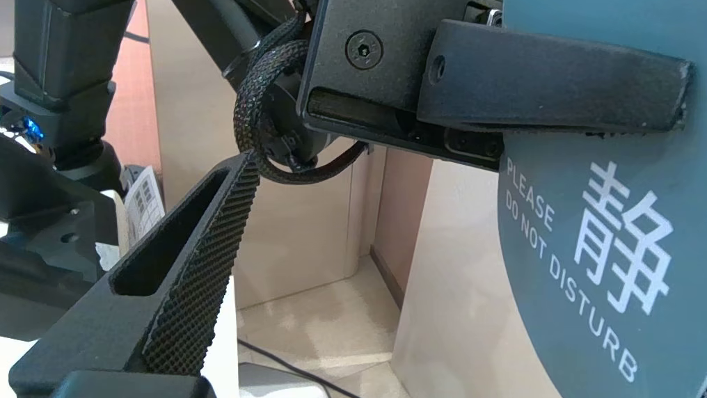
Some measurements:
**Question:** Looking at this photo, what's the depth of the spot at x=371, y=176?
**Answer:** Depth: 110.7 cm.

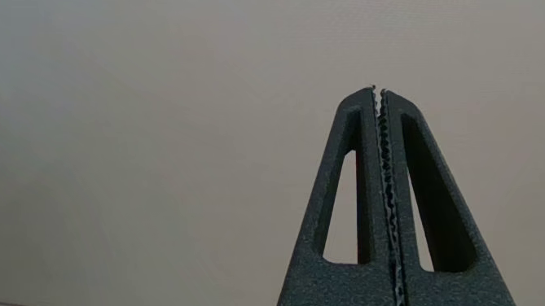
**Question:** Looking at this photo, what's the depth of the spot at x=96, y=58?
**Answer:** Depth: 58.2 cm.

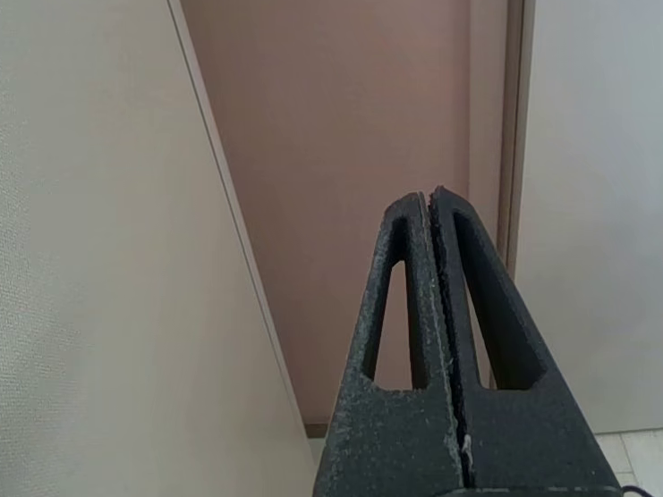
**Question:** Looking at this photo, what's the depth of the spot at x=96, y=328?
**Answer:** Depth: 34.1 cm.

